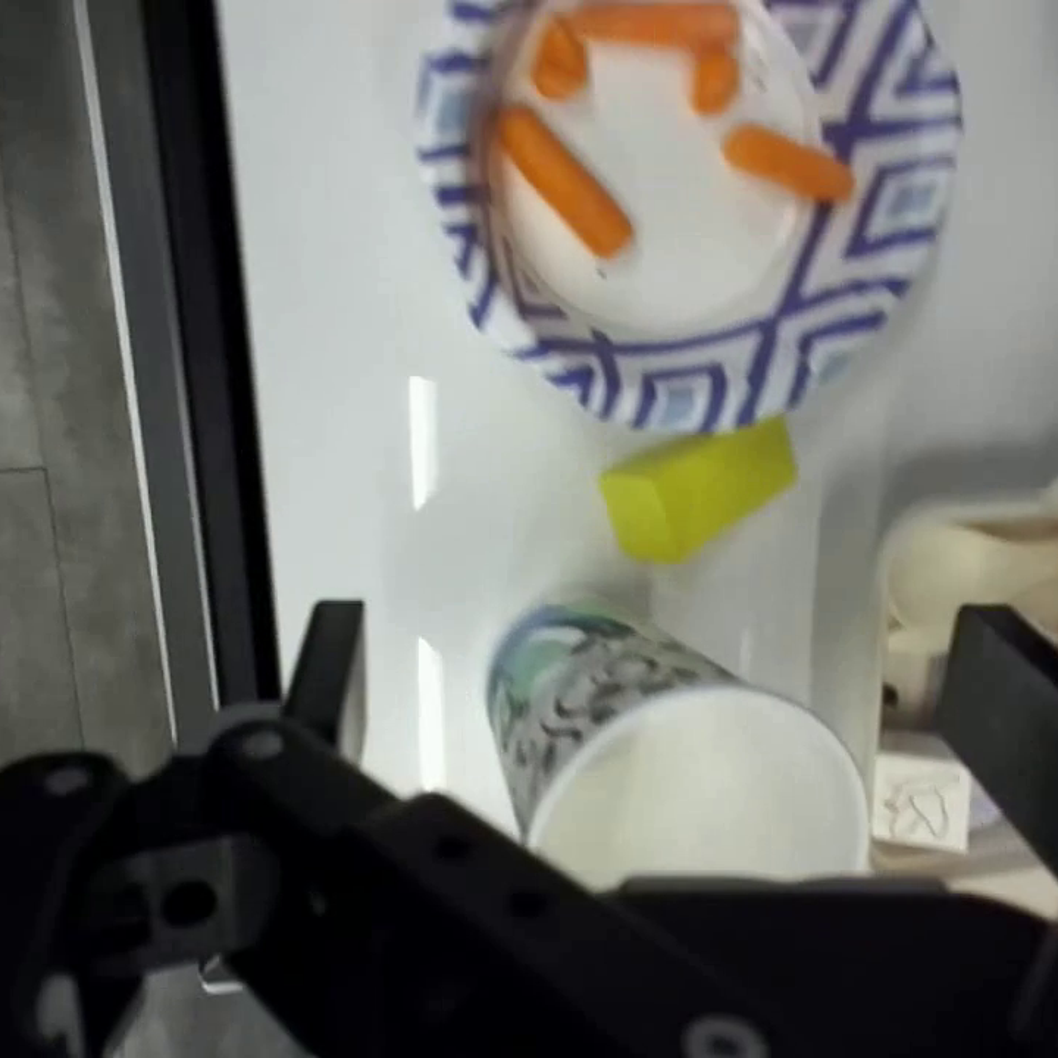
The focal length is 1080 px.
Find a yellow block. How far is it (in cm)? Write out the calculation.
Location: (686, 487)
Endpoints: (612, 524), (793, 461)
Span in pixels = √((793 − 612)² + (524 − 461)²) = 192 px
Real span ≈ 6.5 cm
Depth = focal length × real span / span in pixels = 1080 × 6.5 / 192 = 36.6 cm
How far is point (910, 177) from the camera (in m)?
0.308
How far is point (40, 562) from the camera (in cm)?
119.9
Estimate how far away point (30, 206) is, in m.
1.097
